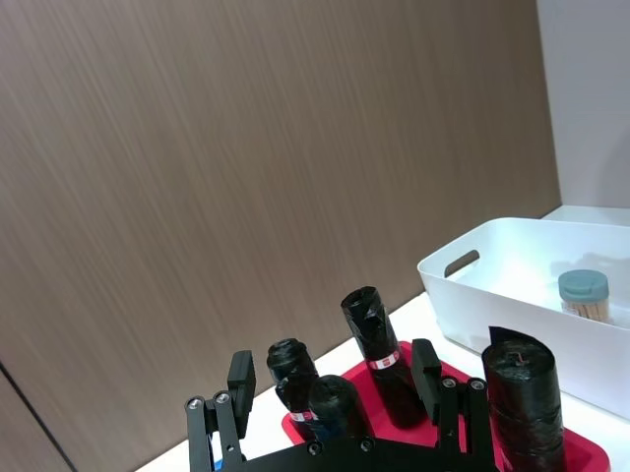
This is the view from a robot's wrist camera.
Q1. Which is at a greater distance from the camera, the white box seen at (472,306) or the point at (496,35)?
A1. I'd go with the point at (496,35).

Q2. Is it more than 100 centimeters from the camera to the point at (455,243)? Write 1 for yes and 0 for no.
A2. 0

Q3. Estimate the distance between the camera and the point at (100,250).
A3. 46.0 centimeters or so.

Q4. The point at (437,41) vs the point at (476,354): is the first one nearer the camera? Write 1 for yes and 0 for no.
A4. 0

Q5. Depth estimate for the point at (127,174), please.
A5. I'd say 46.4 centimeters.

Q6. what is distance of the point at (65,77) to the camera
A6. Approximately 42.4 centimeters.

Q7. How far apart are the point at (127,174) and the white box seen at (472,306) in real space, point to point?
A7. About 44.7 centimeters, straight-line.

